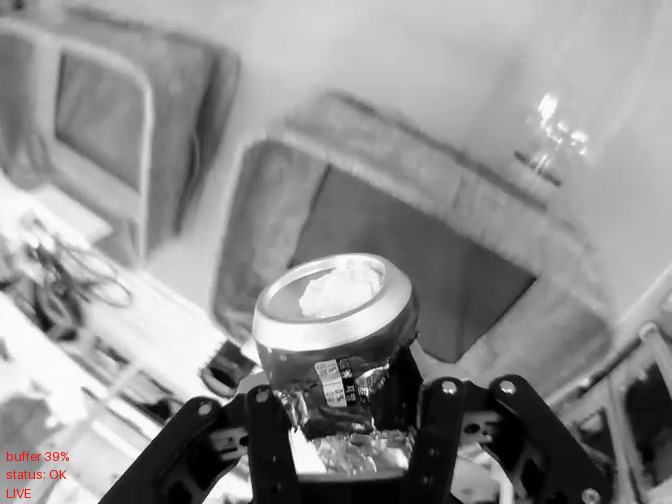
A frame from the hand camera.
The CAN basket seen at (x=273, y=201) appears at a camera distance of 315 mm.
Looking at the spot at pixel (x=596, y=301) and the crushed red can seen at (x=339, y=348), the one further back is the spot at pixel (x=596, y=301).
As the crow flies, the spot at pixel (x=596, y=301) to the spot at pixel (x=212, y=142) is 336 mm.
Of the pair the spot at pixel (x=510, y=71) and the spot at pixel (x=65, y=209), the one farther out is the spot at pixel (x=65, y=209).
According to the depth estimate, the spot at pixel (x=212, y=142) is 336 mm from the camera.
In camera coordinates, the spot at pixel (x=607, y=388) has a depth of 1213 mm.
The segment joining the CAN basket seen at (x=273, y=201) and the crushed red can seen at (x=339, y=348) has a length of 221 mm.
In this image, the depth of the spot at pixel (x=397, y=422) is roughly 124 mm.
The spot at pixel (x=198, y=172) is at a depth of 343 mm.
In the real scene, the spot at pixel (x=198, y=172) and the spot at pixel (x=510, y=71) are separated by 288 mm, point to point.
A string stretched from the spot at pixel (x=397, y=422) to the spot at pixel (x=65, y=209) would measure 432 mm.
